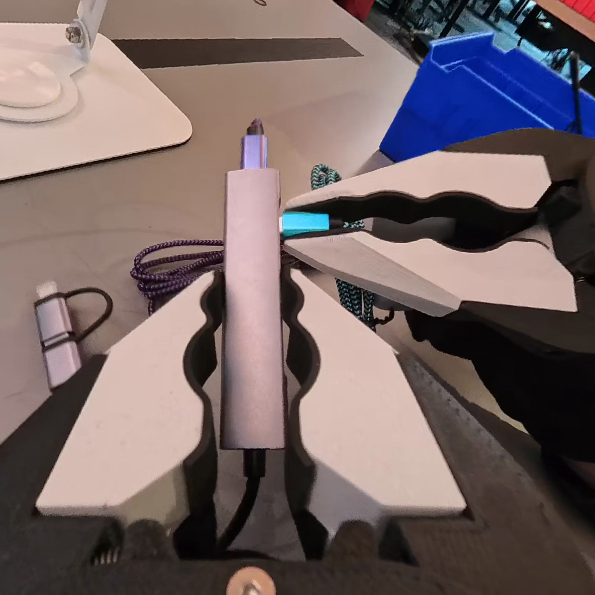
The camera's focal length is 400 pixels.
Input: Find the depth of the purple-cabled plug located at 254,151. Use centimeters.
Output: Roughly 16.5 cm from the viewpoint.
Input: What's the depth of the slim grey metal hub located at 251,304 in this frame, in centimeters?
Output: 13.7 cm or so.
Input: Quick one: depth of the teal usb-c plug located at 303,223, in centimeters?
Output: It's about 15.2 cm away.
